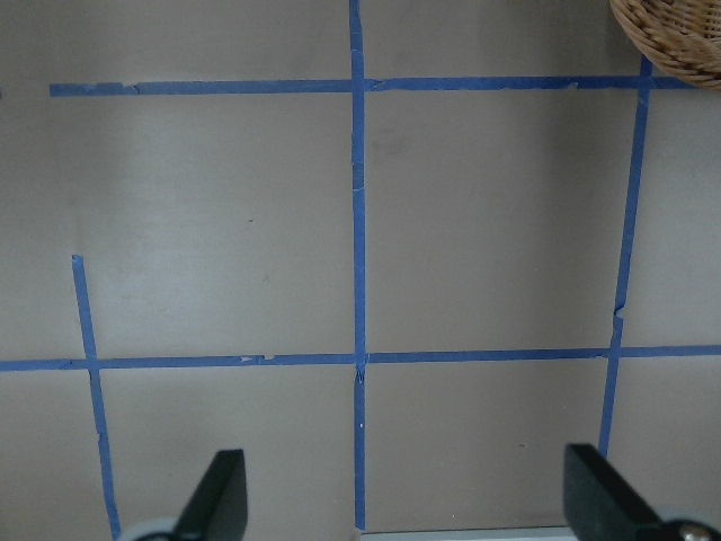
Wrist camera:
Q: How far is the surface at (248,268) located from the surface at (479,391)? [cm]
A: about 24.2 centimetres
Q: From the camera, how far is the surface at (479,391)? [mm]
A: about 493 millimetres
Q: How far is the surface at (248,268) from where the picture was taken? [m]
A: about 0.459 metres
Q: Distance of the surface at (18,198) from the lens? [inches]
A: about 17.3 inches
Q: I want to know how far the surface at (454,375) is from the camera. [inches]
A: about 19.2 inches
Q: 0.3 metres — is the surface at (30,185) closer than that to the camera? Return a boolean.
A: false
